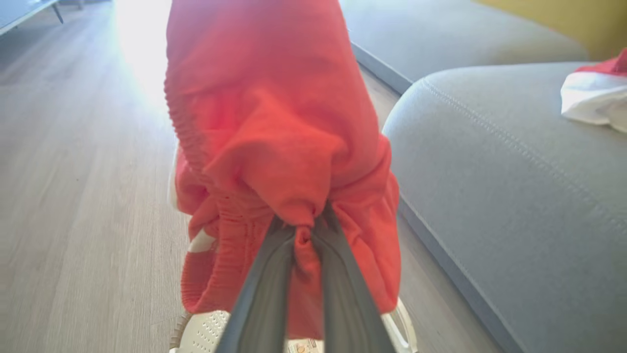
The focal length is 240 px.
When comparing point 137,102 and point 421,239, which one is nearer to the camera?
point 421,239

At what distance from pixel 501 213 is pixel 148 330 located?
25.06 inches

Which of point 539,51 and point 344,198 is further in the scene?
point 539,51

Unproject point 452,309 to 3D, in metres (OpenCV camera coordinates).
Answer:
(0.291, 0.287, 0.486)

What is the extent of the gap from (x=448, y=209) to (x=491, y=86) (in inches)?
9.13

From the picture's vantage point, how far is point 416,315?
476 millimetres

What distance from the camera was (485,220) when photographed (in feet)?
1.20

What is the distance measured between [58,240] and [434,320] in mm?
874

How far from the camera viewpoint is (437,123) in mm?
435

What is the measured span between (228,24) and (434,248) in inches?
21.98

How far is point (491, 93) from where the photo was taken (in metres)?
0.40

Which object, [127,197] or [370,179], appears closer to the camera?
[370,179]

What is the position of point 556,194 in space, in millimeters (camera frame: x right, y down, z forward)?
(305, 31, 286)

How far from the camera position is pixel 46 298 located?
46.5cm

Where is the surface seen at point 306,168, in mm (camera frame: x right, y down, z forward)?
(-1, 0, 78)

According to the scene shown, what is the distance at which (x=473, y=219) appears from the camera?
38.6 cm

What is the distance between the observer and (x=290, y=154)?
0.08 m

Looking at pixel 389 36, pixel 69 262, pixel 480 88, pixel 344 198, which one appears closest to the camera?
pixel 344 198

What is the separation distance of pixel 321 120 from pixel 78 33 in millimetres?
2485

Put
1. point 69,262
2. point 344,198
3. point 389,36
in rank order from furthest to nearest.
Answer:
point 389,36, point 69,262, point 344,198

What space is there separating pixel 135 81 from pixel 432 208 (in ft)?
4.50

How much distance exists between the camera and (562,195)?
0.28m

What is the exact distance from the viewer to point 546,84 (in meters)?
0.41
